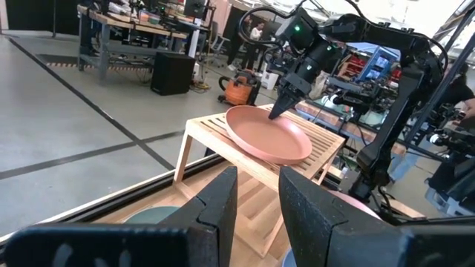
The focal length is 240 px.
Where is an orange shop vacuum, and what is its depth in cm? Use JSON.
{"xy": [239, 90], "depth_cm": 364.4}
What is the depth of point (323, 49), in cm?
51.5
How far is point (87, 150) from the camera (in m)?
1.918
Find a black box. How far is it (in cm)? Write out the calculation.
Location: (172, 74)
Endpoints: (169, 94), (176, 53)
Span in the image = √((176 - 169)² + (94 - 53)²) = 42 px
Real span ≈ 59.0 cm
Distance from the camera = focal length · real span / span in the image = 240 · 59.0 / 42 = 337.1 cm
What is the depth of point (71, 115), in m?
2.321
